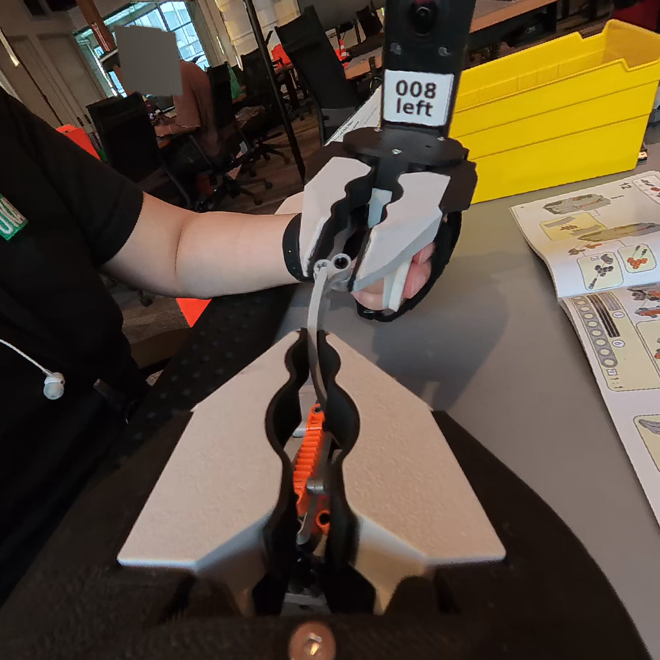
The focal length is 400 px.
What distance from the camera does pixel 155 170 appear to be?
2.514 meters

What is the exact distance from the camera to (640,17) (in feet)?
11.824

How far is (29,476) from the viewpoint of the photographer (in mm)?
256

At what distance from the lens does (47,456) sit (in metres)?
0.267

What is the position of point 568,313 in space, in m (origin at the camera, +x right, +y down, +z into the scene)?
(0.162, -0.009, 0.282)

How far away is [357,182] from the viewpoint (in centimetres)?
21.8

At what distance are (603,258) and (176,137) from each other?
3414mm

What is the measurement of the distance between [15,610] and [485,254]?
1.314 ft

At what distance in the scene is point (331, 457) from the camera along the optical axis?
0.613ft

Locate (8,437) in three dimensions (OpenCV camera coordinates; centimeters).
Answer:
(-21.0, 7.2, 24.7)

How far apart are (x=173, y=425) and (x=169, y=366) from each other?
0.293 metres

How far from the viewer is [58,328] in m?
0.315

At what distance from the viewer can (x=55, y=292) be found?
0.320m

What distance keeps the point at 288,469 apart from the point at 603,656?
55mm

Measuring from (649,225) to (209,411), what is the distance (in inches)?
14.64

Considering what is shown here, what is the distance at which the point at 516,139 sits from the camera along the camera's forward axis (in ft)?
1.415

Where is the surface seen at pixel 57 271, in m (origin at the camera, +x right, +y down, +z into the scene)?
(-0.223, -0.044, 0.326)

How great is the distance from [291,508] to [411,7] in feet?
0.820
